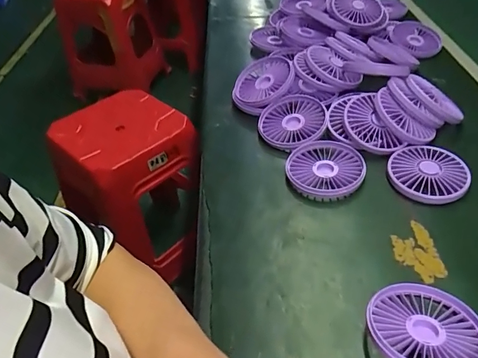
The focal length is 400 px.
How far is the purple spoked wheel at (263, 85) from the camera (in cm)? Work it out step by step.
Endpoints: (235, 104), (290, 60)
Real size ≈ 9.8 cm
Apparent size = √((290 − 235)² + (104 − 60)²) = 70 px
Distance = focal length × real size / apparent size = 400 × 9.8 / 70 = 56.0 cm
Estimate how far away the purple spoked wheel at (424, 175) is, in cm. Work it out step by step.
Endpoints: (387, 175), (471, 175)
Real size ≈ 9.5 cm
Apparent size = 471 − 387 = 84 px
Distance = focal length × real size / apparent size = 400 × 9.5 / 84 = 45.2 cm
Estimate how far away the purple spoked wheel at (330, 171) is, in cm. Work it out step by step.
Endpoints: (284, 170), (366, 170)
Real size ≈ 9.4 cm
Apparent size = 366 − 284 = 82 px
Distance = focal length × real size / apparent size = 400 × 9.4 / 82 = 45.9 cm
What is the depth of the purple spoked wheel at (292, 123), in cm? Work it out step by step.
Endpoints: (257, 122), (327, 122)
Real size ≈ 8.9 cm
Apparent size = 327 − 257 = 70 px
Distance = focal length × real size / apparent size = 400 × 8.9 / 70 = 50.9 cm
